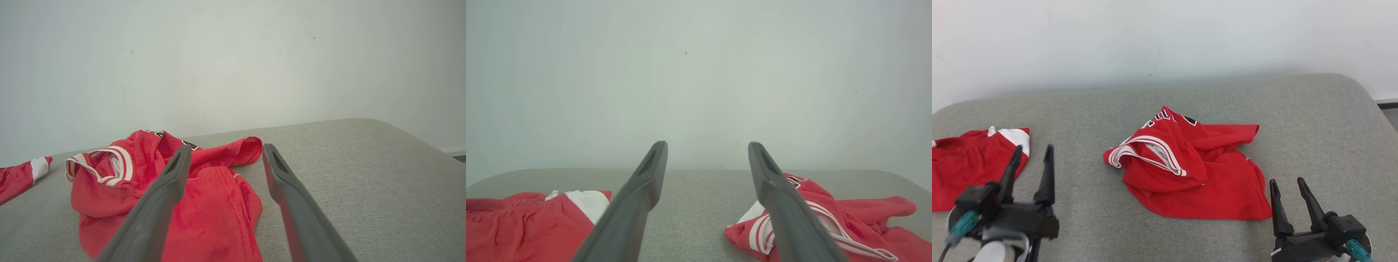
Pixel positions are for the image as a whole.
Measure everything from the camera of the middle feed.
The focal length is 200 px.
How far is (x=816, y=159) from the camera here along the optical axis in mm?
724

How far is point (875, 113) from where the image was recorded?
707mm

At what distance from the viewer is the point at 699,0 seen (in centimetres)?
50.7

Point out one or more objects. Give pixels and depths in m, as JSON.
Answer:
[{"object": "garment", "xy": [854, 230], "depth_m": 0.258}]

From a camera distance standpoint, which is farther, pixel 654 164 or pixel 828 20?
pixel 828 20

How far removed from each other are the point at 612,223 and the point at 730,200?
32.3 cm

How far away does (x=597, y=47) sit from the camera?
1.632 ft

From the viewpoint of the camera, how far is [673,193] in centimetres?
36.1

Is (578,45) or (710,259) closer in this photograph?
(710,259)

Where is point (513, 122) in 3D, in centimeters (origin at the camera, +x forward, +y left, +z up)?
(51.1, 48.3, 2.2)

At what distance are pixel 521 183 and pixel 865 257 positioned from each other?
54.5 cm

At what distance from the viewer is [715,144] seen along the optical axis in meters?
0.635

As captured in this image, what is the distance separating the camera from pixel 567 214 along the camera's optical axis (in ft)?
0.838

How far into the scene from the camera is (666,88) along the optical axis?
0.557m

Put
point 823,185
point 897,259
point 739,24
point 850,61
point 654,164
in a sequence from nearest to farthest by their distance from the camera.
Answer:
point 654,164
point 897,259
point 823,185
point 739,24
point 850,61

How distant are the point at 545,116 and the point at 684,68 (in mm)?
388

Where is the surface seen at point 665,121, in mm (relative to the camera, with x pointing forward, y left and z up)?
(583, 96, 28)

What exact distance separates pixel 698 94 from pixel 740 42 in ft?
0.590
